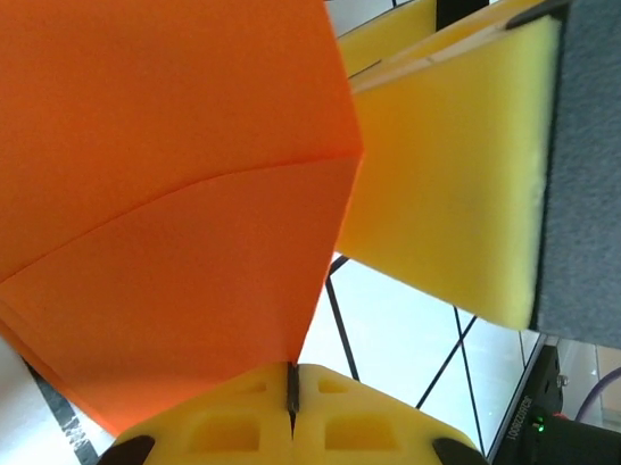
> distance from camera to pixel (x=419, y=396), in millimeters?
238 millimeters
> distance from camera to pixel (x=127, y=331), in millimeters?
100 millimeters
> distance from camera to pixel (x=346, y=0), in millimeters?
186 millimeters
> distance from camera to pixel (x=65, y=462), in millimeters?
103 millimeters
